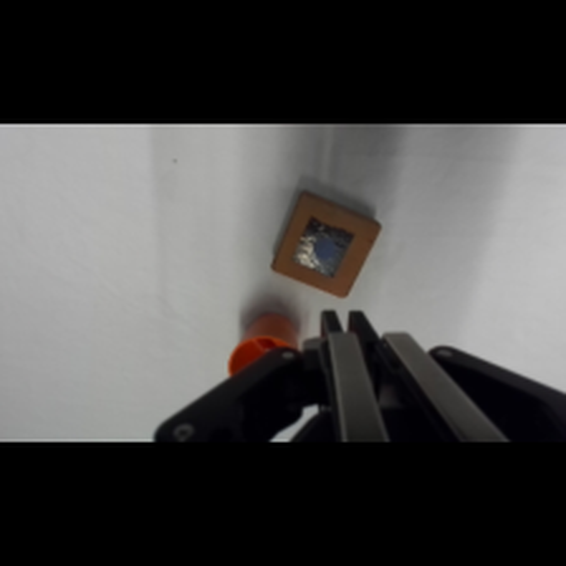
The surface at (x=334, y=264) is four centimetres above the table.
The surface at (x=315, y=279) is four centimetres above the table.
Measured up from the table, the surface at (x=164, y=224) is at zero centimetres.
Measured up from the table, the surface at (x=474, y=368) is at twenty-seven centimetres.
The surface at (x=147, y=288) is zero centimetres above the table.
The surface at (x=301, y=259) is four centimetres above the table.
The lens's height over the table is thirty-six centimetres.
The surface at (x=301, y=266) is four centimetres above the table.
